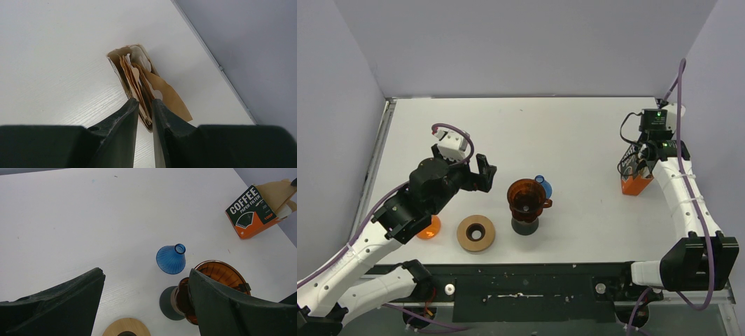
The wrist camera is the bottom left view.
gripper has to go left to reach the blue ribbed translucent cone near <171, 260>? no
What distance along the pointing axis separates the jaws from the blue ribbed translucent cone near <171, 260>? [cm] 17.3 cm
